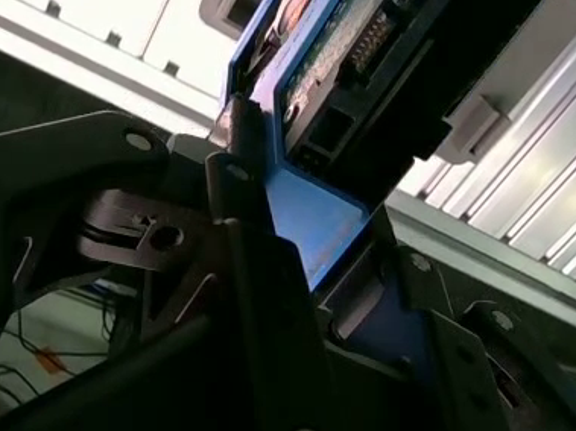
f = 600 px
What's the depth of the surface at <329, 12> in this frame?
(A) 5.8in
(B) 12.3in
(A)
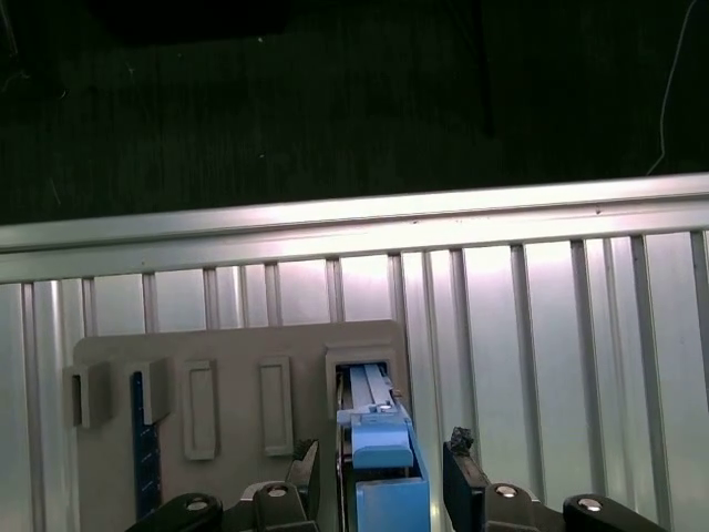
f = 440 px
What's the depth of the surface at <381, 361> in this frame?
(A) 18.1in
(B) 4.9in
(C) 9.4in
(C)
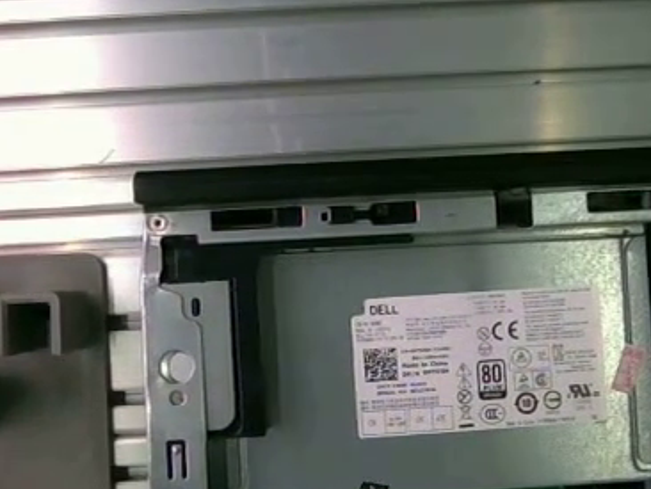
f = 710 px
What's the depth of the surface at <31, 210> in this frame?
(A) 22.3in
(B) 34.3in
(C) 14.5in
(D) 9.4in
(C)
